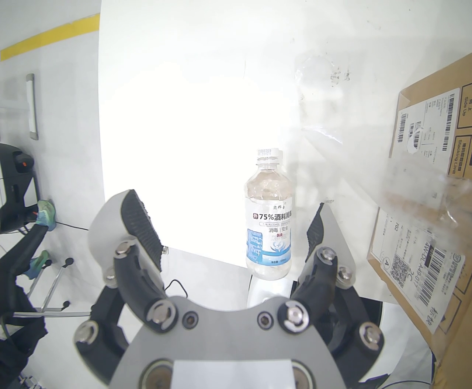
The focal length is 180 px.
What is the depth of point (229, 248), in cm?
32.0
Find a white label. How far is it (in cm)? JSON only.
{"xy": [264, 251], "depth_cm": 23.0}
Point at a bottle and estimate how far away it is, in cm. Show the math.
Pixel: (267, 191)
Edges: (268, 149), (268, 280)
Size in the image = 280 - 149 = 131 px
Physical size ≈ 17.2 cm
Distance = focal length × physical size / size in the image = 180 × 17.2 / 131 = 23.6 cm
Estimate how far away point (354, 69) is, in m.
0.21
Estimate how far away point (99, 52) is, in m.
0.30
